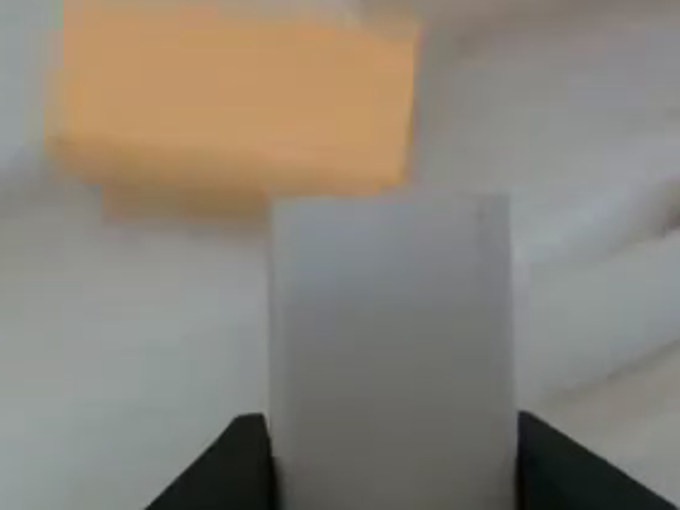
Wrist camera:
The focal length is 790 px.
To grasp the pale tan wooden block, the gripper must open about 3.3 cm.
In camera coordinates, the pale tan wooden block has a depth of 13.1 cm.
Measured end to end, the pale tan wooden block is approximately 6.0 cm.
